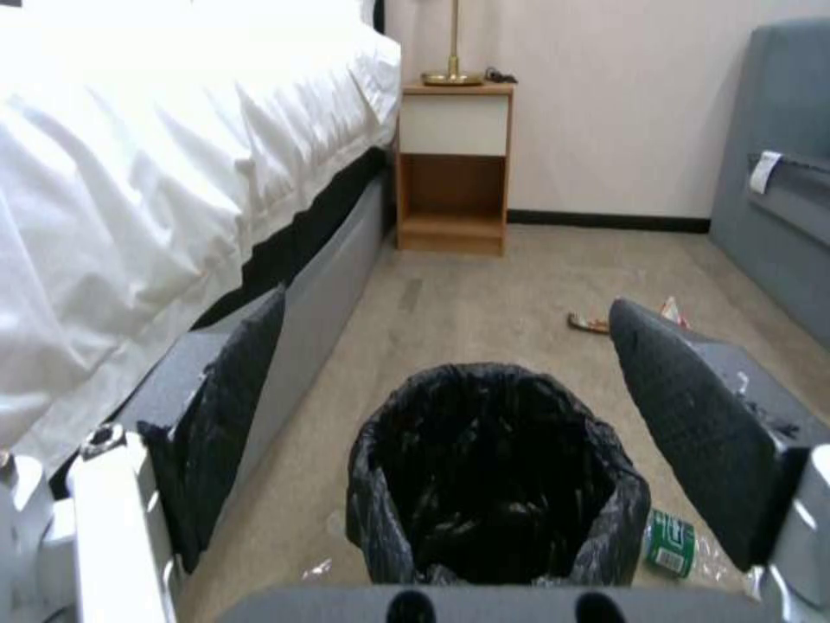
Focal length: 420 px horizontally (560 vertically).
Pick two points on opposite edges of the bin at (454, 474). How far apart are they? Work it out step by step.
True size ~ 26.3 cm
Opposite edges: (348, 474), (640, 474)
Size in pixels = 640 - 348 = 292 px
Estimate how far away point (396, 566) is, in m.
0.335
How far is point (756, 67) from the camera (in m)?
1.424
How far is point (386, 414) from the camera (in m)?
0.447
